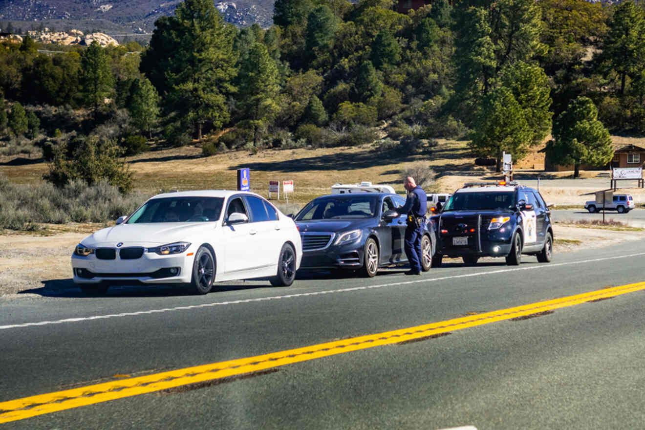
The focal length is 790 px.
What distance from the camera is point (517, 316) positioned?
372 inches

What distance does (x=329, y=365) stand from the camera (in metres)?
6.59

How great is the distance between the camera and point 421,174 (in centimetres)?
7106

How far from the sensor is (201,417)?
16.6ft

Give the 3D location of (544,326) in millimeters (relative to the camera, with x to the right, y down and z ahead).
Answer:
(2450, 1235, 8789)

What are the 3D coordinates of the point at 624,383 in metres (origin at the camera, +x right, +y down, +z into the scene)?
(2.35, 1.31, 6.20)

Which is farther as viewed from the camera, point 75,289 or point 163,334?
point 75,289

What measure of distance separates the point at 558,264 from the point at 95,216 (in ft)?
50.0

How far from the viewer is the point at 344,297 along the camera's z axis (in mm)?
11266

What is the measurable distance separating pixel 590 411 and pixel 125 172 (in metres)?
29.3

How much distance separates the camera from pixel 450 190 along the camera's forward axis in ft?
211

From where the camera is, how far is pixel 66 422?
490 centimetres

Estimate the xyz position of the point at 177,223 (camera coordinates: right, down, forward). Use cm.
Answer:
(-220, 13, 1205)

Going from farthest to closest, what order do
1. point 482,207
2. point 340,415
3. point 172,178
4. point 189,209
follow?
point 172,178
point 482,207
point 189,209
point 340,415

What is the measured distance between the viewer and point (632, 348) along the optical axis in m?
7.62

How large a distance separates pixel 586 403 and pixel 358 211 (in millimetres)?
10346

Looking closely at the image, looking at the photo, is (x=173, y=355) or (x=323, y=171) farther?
(x=323, y=171)

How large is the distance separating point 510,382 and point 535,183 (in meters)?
64.3

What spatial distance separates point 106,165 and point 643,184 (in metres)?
53.9

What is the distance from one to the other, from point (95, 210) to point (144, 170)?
179 ft

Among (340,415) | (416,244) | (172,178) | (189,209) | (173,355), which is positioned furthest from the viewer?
(172,178)

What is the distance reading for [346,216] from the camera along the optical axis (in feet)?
51.5
